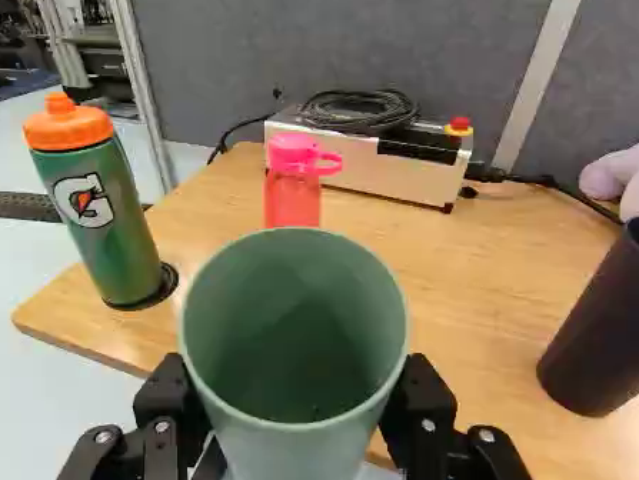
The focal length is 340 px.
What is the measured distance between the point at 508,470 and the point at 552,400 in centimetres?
26.3

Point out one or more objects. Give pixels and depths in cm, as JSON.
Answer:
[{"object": "metal box", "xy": [376, 156], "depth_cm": 56.1}, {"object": "pink bottle", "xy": [293, 183], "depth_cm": 34.8}, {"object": "green cup", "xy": [293, 470], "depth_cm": 10.4}, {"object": "wooden table", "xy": [472, 392], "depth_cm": 30.5}]

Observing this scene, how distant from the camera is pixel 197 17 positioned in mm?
708

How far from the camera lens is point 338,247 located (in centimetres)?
14.0

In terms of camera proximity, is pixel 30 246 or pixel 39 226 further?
pixel 39 226

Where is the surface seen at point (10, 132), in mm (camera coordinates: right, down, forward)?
(-2386, -837, 2542)

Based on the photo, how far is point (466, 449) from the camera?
113 millimetres

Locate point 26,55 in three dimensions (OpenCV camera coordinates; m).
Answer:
(-3.877, -2.450, 4.448)

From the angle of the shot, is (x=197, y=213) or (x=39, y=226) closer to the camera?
(x=197, y=213)

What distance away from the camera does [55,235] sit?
1.500m

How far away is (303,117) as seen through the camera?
0.592 meters

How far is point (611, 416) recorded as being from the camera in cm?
29.3

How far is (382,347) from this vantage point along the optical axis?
0.139 metres

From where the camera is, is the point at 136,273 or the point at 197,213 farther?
the point at 197,213

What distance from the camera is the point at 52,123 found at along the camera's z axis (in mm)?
243

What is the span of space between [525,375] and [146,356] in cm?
36.5

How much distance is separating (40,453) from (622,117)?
1420 mm

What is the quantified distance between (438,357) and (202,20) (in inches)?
29.77
